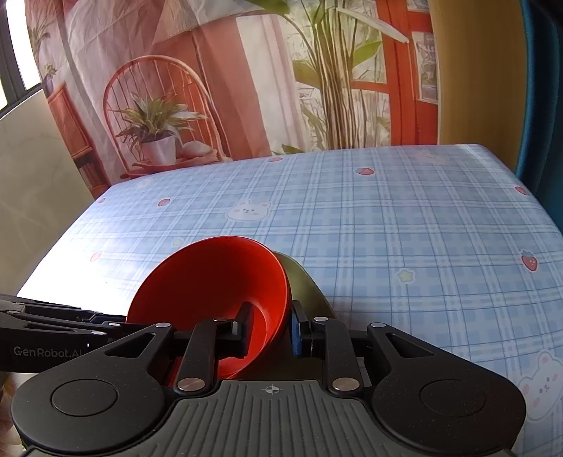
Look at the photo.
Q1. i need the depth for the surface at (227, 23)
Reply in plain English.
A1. The surface at (227, 23) sits about 40.3 centimetres away.

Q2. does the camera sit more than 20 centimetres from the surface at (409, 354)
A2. no

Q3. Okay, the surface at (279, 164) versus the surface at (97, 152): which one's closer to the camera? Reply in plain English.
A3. Closer: the surface at (279, 164)

